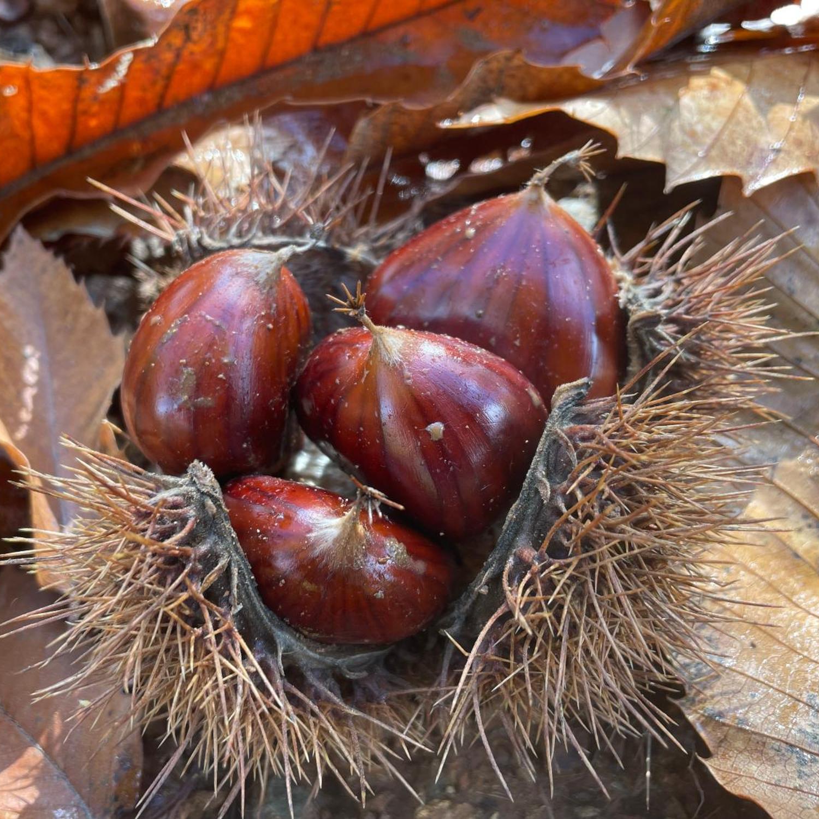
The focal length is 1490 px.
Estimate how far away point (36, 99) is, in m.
0.21
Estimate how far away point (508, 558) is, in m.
0.17
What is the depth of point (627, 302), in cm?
19.0
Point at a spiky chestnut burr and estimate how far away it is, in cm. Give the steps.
Position in the image: (501, 622)
Opposite edges: (92, 710), (758, 409)
Apparent span = sqrt((758 - 92)^2 + (710 - 409)^2) = 731 px
True span ≈ 8.5 cm
Depth = focal length * true span / apparent span = 1490 * 8.5 / 731 = 17.3 cm
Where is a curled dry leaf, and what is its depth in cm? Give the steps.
Position in the image: (45, 357)
Opposite edges: (21, 230), (64, 521)
Apparent span = sqrt((64 - 21)^2 + (521 - 230)^2) = 294 px
True span ≈ 4.2 cm
Depth = focal length * true span / apparent span = 1490 * 4.2 / 294 = 21.3 cm
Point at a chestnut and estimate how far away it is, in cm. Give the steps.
Position in the image: (511, 290)
Opposite edges: (393, 251), (622, 327)
Apparent span = sqrt((622 - 393)^2 + (327 - 251)^2) = 241 px
True span ≈ 3.0 cm
Depth = focal length * true span / apparent span = 1490 * 3.0 / 241 = 18.5 cm
